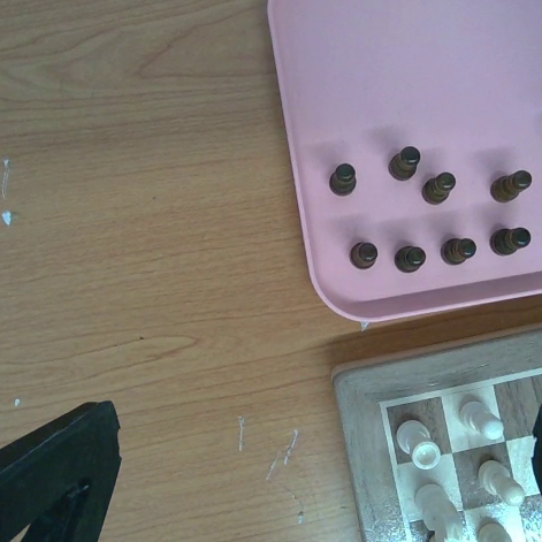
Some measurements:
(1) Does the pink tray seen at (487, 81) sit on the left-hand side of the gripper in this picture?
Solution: No
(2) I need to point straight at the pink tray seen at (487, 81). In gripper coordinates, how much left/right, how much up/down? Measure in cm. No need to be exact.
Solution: Right 10 cm, up 6 cm
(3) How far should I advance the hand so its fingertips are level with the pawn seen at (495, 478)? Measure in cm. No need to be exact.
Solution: 9 cm
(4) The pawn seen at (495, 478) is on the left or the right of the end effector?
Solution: Right
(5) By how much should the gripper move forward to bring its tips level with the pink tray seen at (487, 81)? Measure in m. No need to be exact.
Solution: 0.23 m
